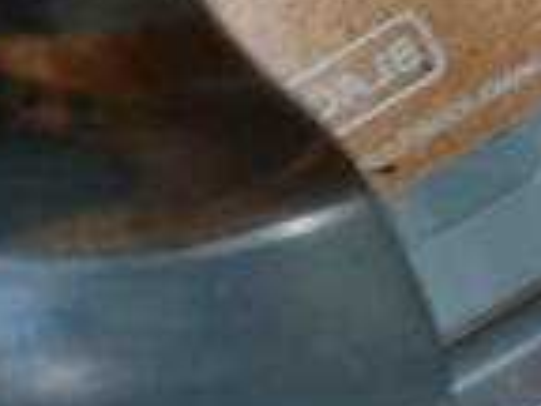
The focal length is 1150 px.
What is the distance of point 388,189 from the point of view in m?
0.173

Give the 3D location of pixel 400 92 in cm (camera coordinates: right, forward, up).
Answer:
(2.6, 23.4, 2.3)

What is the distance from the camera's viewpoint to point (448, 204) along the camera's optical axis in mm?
170

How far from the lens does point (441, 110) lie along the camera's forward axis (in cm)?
23.4

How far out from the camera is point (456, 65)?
0.762 feet

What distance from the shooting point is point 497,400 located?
0.511 feet

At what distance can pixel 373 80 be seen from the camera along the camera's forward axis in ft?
0.767

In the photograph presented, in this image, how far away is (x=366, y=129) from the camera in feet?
0.773

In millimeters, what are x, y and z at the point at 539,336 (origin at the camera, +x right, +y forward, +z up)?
(37, 158, -19)

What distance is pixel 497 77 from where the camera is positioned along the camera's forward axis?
23.2cm

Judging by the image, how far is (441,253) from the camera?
16.9 centimetres
